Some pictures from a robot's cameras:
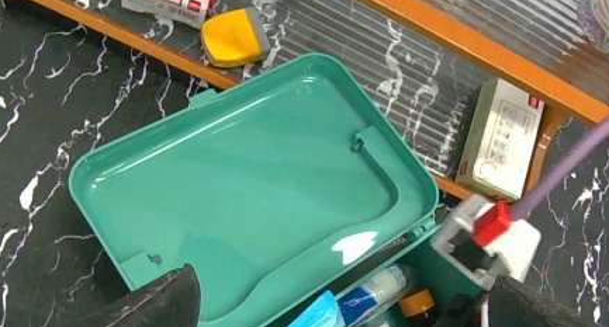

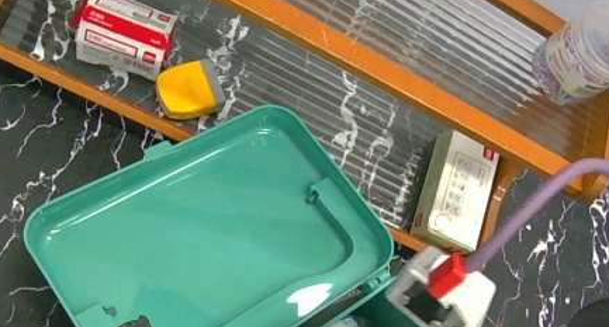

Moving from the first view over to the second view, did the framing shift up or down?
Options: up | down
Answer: up
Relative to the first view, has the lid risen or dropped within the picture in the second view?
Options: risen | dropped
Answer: dropped
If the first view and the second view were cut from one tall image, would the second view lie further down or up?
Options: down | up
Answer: up
